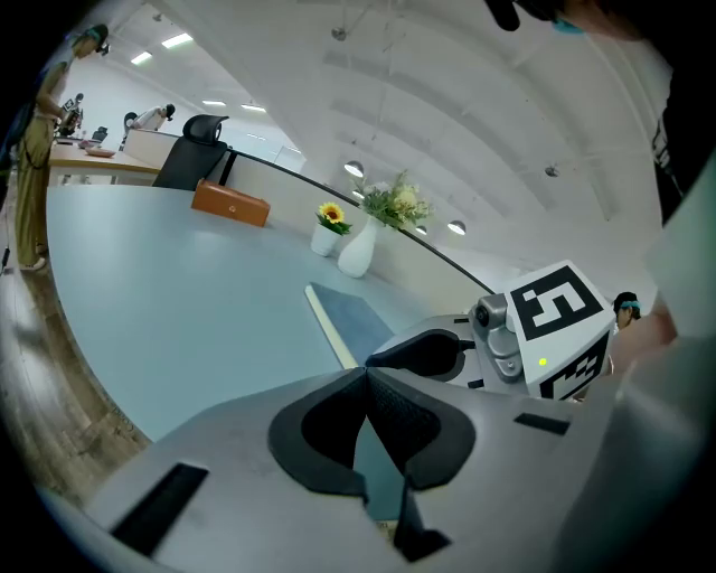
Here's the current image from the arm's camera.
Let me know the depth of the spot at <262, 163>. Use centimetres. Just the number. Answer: 65.8
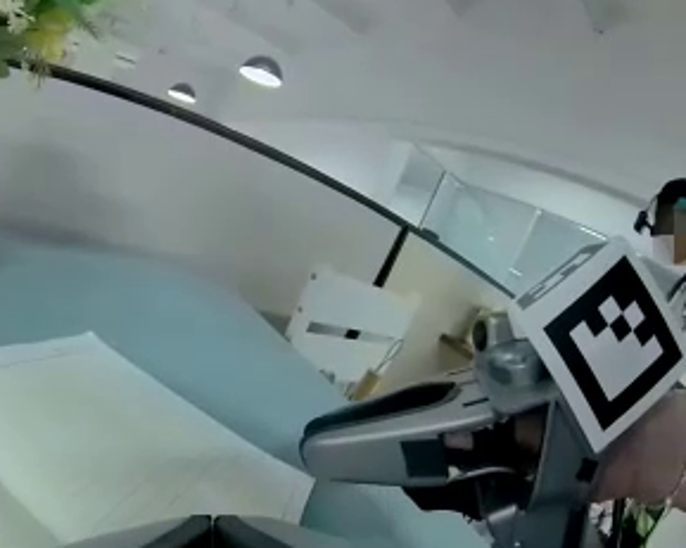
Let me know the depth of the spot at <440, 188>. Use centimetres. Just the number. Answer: 543.1
